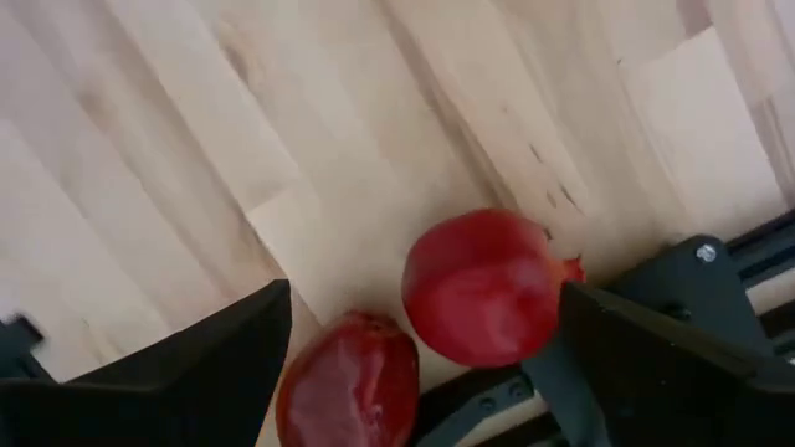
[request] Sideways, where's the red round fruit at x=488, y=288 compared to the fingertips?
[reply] Right by 0.029 metres
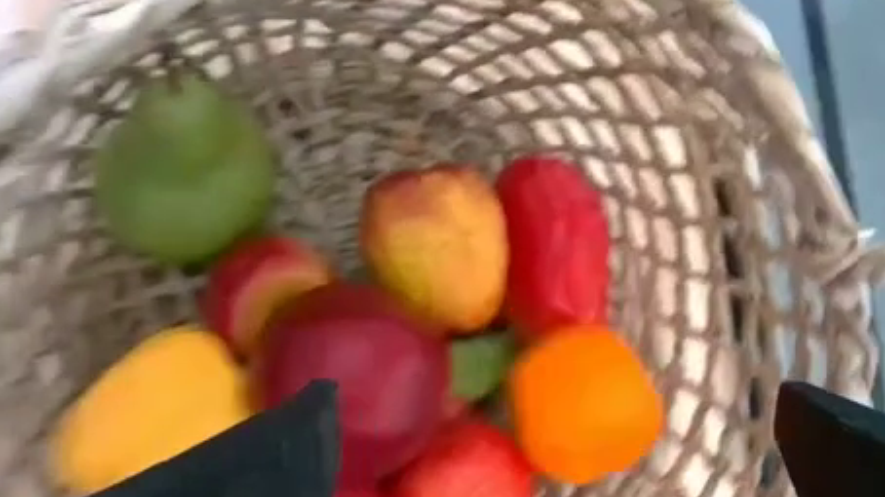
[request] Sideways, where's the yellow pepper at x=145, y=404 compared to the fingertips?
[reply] Left by 0.154 metres
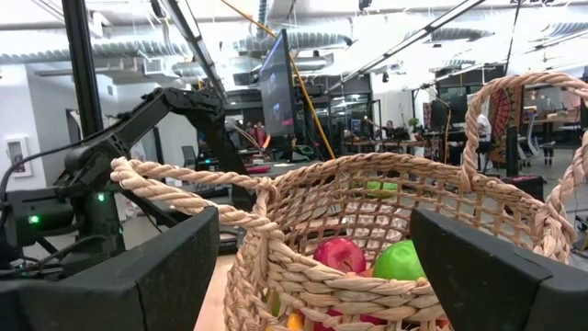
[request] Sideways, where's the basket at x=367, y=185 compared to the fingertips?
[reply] Right by 0.099 metres
